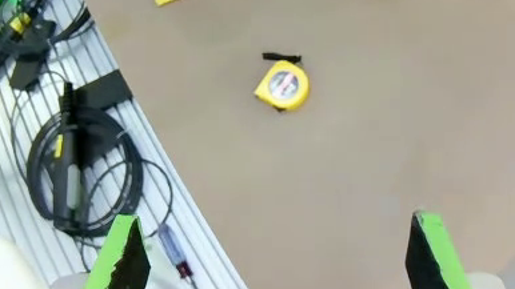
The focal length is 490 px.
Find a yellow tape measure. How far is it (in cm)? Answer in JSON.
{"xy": [286, 87], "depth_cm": 61.7}
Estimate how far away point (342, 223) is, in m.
0.568
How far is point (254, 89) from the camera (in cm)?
64.6
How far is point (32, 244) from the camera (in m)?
0.754
